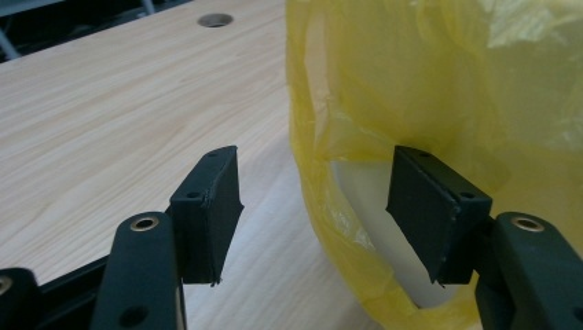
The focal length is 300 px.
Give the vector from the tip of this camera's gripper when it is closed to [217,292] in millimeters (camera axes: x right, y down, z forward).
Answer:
(-52, 65, 57)

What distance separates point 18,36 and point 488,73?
7.554ft

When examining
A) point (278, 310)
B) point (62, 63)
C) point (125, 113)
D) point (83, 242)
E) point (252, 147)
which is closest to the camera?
point (278, 310)

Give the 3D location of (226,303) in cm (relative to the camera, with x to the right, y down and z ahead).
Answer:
(-3.7, 7.7, 16.6)

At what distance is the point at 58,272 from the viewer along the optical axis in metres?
0.177

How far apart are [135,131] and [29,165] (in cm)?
8.1

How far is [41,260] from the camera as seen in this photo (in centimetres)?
18.2

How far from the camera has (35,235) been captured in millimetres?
193

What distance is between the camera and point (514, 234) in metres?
0.066

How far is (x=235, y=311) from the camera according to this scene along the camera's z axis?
163 millimetres

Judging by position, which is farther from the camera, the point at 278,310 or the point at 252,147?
the point at 252,147

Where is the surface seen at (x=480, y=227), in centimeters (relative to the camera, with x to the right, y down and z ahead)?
(4.8, 1.6, 7.5)

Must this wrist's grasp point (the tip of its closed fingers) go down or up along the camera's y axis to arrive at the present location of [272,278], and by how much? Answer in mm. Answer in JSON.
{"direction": "down", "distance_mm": 59}

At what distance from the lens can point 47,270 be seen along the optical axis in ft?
0.582

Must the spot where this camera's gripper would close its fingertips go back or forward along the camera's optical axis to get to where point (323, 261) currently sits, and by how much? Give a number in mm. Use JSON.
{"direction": "forward", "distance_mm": 70}

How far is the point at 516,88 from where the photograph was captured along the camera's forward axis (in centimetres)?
9.8

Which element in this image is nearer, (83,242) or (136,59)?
(83,242)

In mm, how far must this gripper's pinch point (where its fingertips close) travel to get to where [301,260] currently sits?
87

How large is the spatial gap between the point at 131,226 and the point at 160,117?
0.229 m

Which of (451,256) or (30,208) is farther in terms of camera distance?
(30,208)

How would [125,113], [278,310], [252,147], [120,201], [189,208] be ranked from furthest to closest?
[125,113], [252,147], [120,201], [278,310], [189,208]

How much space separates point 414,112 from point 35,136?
1.006 ft

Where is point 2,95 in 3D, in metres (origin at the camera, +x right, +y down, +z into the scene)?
(-0.289, -0.070, 0.296)

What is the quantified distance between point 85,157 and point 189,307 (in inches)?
6.22

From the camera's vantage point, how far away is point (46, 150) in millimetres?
245

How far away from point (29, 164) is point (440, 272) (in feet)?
0.962

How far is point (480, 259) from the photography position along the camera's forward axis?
0.075 meters
